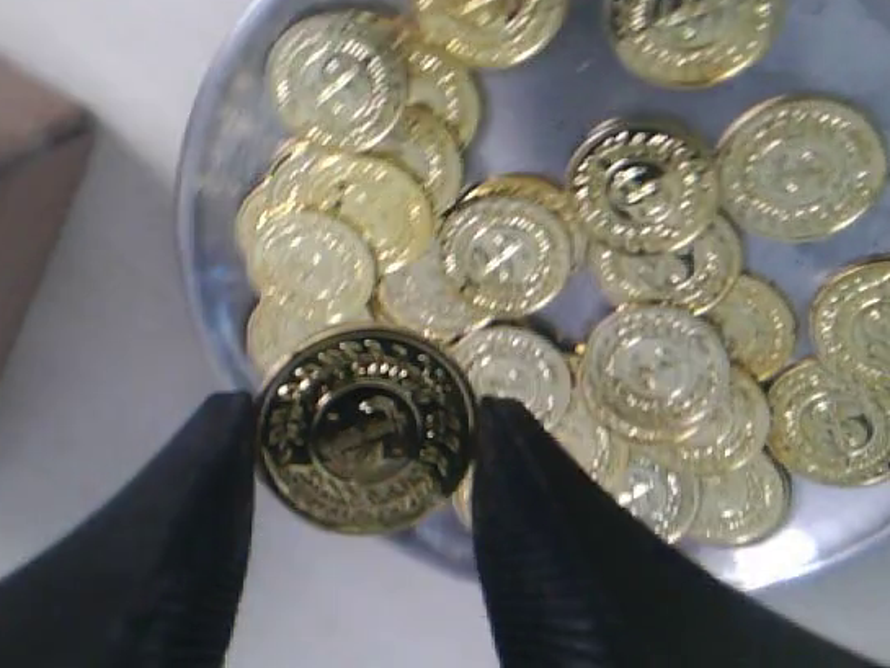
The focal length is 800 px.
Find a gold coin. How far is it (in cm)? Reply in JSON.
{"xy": [801, 162], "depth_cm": 18.0}
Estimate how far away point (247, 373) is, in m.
0.232
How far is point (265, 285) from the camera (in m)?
0.219
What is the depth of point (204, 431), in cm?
10.1
